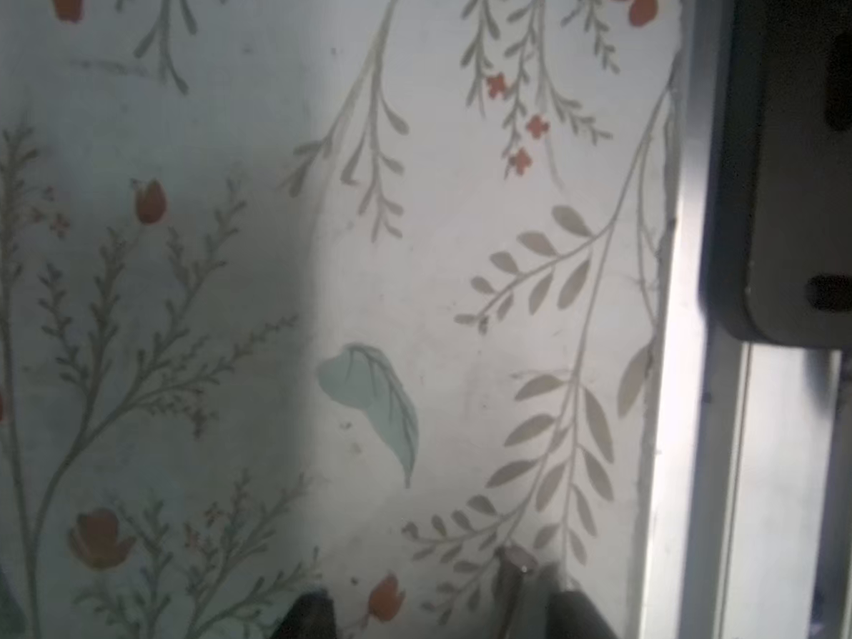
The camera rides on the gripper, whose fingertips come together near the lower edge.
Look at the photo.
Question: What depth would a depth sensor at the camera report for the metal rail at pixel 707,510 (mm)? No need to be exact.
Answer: 100 mm

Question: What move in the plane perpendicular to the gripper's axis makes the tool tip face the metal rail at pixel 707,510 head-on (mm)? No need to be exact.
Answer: right: 56 mm, up: 14 mm

